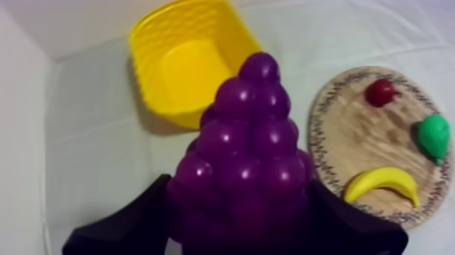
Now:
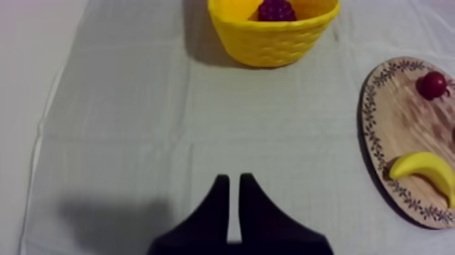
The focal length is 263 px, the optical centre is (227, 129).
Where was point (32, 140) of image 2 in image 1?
[38, 235]
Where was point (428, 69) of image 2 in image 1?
[376, 74]
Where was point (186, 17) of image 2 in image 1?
[133, 89]
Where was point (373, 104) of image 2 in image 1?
[321, 133]
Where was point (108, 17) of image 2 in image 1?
[66, 104]
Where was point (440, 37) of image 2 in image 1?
[386, 29]
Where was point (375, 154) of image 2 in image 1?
[329, 182]
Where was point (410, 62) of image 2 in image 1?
[356, 74]
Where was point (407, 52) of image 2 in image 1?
[351, 61]
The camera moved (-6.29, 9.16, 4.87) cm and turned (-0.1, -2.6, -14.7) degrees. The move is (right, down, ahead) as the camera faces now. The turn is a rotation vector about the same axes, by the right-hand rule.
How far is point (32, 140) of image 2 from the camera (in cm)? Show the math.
Same point in image 1: (38, 235)
Lens distortion: too large to triangulate
Estimated depth ≈ 36.6 cm
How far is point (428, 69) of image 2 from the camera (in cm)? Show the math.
Same point in image 1: (376, 74)
Lens distortion: too large to triangulate
Estimated depth ≈ 40.8 cm
